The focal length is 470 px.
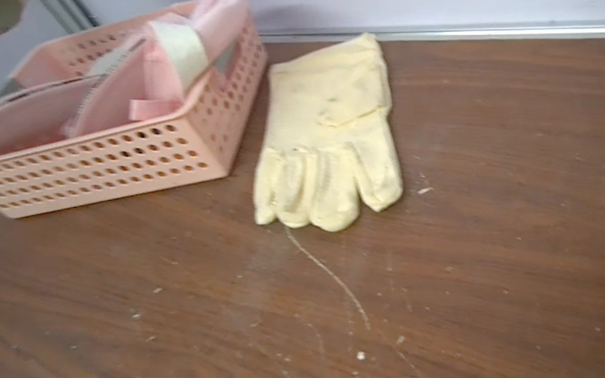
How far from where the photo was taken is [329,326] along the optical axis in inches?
13.18

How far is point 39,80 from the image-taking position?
0.652 m

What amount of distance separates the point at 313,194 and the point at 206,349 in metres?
0.139

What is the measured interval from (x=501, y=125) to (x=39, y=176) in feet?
1.455

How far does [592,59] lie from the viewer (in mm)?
389

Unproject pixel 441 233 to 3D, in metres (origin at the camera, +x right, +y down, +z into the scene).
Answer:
(0.107, 0.032, 0.342)

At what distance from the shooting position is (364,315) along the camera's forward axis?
0.328 meters

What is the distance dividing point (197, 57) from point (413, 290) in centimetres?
26.6

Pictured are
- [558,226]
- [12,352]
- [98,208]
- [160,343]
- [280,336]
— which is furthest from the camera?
[98,208]

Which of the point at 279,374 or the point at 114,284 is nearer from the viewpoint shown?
the point at 279,374

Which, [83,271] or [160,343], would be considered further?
[83,271]

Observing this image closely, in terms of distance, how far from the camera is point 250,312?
1.221ft

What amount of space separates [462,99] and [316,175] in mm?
155

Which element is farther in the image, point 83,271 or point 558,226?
point 83,271

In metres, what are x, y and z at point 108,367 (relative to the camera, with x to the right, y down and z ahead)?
(-0.145, 0.129, 0.398)

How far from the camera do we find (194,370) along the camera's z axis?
1.185 feet

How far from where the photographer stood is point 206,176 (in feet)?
1.590

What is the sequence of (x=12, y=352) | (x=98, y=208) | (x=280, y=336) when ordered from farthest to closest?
(x=98, y=208), (x=12, y=352), (x=280, y=336)

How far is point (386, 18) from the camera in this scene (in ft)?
1.736

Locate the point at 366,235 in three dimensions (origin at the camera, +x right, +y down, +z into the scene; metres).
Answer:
(0.054, 0.035, 0.370)

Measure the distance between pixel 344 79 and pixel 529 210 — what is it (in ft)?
0.799

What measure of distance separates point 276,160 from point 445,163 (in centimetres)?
16.1

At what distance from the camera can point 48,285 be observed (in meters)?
0.491
